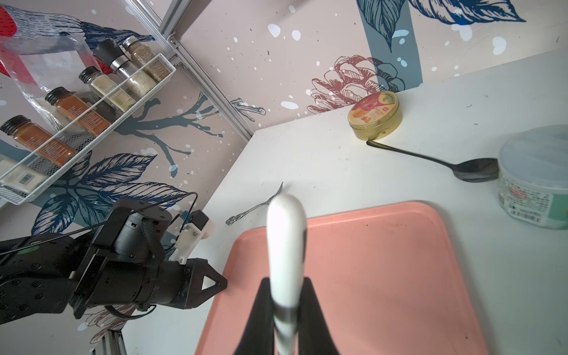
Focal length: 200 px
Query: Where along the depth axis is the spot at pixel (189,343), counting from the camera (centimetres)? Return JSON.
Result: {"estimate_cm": 36.4}
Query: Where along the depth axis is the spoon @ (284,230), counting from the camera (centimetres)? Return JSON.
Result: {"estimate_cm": 6.5}
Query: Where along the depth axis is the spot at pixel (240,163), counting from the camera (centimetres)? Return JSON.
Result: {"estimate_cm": 71.4}
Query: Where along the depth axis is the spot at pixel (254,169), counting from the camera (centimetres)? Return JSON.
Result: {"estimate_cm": 63.0}
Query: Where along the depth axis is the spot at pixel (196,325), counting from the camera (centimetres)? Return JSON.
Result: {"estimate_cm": 37.9}
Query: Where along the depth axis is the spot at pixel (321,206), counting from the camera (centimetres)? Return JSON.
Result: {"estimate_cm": 38.0}
